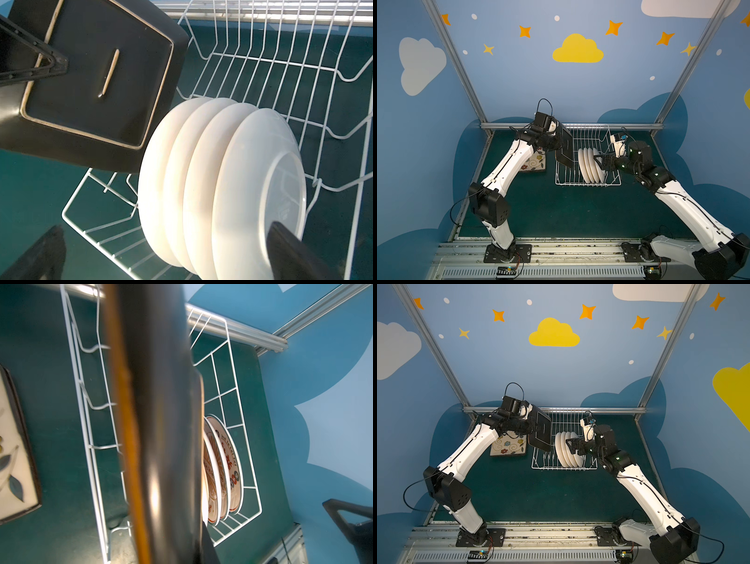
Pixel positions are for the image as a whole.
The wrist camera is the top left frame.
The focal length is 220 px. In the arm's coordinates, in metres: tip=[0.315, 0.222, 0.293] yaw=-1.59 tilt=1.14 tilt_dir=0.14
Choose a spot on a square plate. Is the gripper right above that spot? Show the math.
Square plate: at (96, 78)
Going straight down, the gripper lands at: (208, 260)
Error right in the picture ≈ -0.083 m
Error up in the picture ≈ 0.149 m
Picture right, in the arm's axes = (cos(yaw), sin(yaw)) = (cos(-1.59), sin(-1.59)) = (-0.019, -1.000)
Picture up, in the arm's axes = (-sin(yaw), cos(yaw)) = (1.000, -0.019)
Move = error right × picture right + error up × picture up = -0.083 × (-0.019, -1.000) + 0.149 × (1.000, -0.019) = (0.151, 0.080) m
New position = tip + move = (0.315, 0.222) + (0.151, 0.080) = (0.466, 0.302) m
Distance to move = √(0.151² + 0.080²) = 0.171 m
Lined up (within 0.02 m)? 0.171 ≥ 0.02, so no
